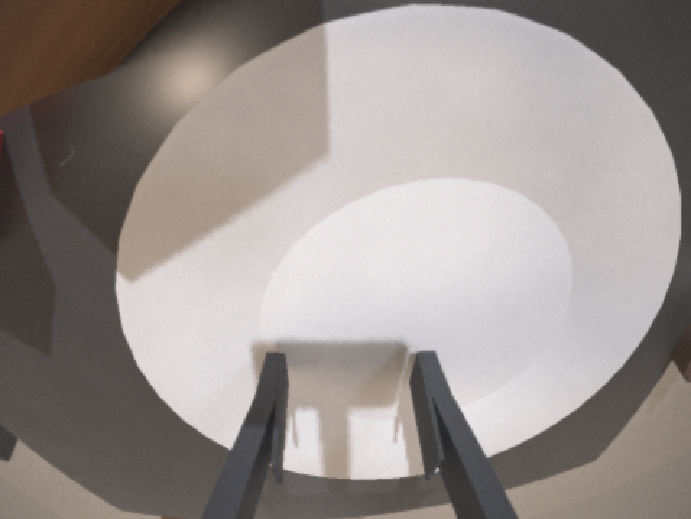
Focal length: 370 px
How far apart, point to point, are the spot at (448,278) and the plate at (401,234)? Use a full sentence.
In the real scene, the spot at (448,278) and the plate at (401,234) are separated by 1 inch, point to point.
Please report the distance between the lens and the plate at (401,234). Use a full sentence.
Along the camera's viewing axis, the plate at (401,234) is 4 inches out.
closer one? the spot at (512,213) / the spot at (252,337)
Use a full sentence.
In this photo, of the spot at (512,213) and the spot at (252,337), the one closer to the camera is the spot at (512,213).
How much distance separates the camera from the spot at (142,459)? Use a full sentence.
The camera depth at the spot at (142,459) is 8 inches.
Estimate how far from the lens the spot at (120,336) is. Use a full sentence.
In camera coordinates, the spot at (120,336) has a depth of 5 inches.
